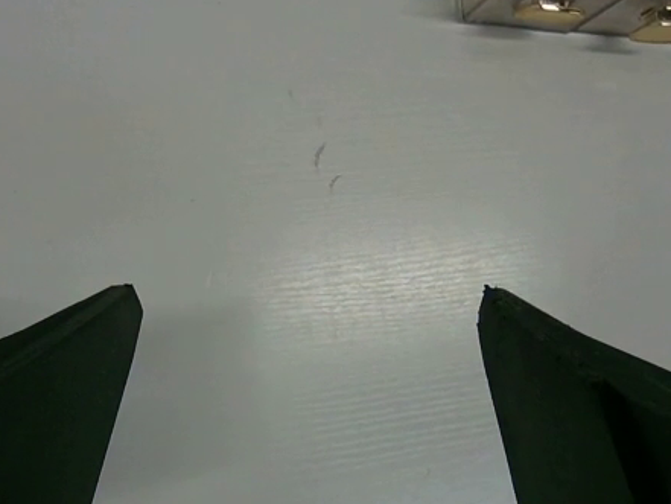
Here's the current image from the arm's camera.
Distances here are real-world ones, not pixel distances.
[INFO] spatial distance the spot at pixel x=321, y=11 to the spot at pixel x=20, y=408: 293mm.
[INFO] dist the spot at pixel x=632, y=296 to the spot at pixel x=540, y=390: 307mm.
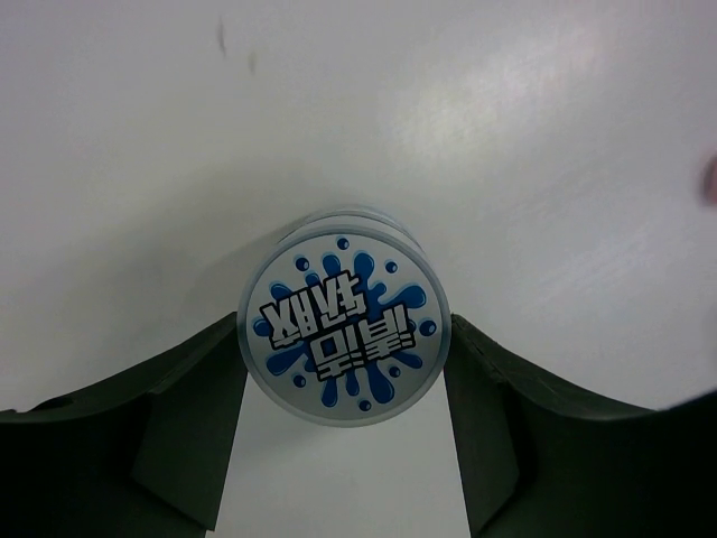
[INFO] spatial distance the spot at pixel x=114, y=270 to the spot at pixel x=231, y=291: 60mm.
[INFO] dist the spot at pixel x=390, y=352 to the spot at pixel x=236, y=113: 142mm.
